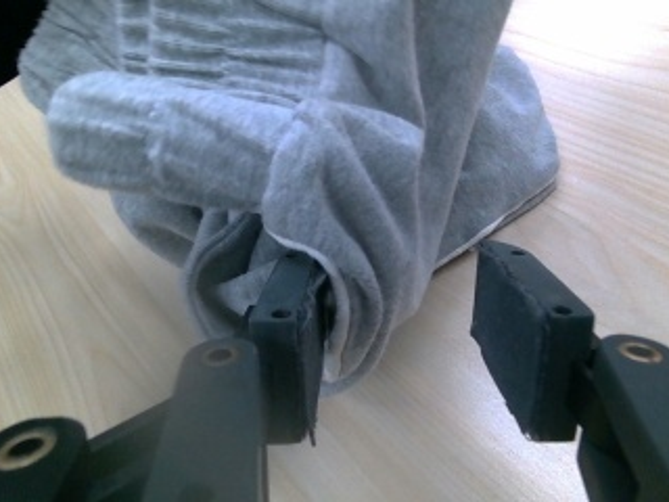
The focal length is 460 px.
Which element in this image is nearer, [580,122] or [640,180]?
[640,180]

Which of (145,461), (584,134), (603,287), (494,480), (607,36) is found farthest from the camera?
(607,36)

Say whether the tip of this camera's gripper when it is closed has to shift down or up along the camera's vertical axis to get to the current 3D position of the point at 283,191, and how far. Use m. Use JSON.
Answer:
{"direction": "up", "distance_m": 0.018}

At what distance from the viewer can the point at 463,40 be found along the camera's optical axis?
0.131 meters

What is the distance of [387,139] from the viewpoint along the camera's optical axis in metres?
0.093

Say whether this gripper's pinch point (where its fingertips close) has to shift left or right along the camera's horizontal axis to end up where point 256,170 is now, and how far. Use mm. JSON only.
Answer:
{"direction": "left", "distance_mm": 31}

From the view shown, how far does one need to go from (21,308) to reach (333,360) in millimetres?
233

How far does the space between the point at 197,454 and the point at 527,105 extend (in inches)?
8.49

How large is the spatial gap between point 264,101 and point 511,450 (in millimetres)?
132

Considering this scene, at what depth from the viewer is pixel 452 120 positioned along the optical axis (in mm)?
141

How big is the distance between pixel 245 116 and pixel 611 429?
3.21 inches

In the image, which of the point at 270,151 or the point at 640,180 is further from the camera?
the point at 640,180

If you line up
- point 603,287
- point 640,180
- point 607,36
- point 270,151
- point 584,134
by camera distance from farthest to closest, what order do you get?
point 607,36
point 584,134
point 640,180
point 603,287
point 270,151

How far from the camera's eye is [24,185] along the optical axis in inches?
13.46

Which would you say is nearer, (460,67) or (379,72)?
(379,72)

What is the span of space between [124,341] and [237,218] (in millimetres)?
142

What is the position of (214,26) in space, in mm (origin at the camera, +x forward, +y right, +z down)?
(103, -27, -50)

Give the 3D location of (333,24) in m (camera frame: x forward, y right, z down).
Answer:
(0.119, 0.000, -0.060)

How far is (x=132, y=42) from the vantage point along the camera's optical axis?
0.137 meters

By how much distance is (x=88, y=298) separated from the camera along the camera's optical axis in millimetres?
250

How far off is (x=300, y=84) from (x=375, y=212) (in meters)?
0.044

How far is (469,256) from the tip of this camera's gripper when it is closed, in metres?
0.094

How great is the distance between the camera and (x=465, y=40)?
5.17 inches

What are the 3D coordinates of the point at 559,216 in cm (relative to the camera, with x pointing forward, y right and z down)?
(19.3, 9.8, -1.5)

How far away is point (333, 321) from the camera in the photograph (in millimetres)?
96

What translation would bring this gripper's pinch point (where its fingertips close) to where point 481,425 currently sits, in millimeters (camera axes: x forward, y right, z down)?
(43, 36, 54)

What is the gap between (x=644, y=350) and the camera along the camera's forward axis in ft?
0.216
